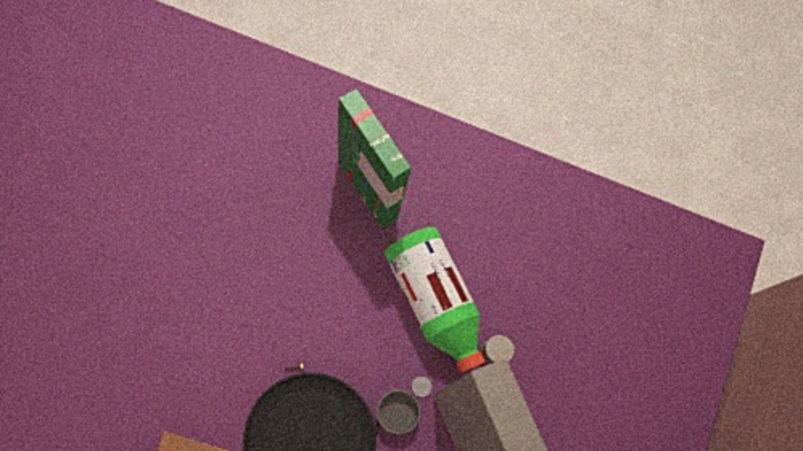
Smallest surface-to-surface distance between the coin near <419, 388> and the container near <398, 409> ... 0.6 centimeters
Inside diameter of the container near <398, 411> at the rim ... 4.5 centimeters
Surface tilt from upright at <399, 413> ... 90°
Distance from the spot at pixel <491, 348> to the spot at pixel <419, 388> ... 9.5 centimeters
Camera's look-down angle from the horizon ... 69°
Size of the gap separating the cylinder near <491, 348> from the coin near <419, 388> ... 6.5 centimeters
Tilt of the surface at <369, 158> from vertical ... 1°
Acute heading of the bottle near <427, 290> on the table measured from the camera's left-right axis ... 64°
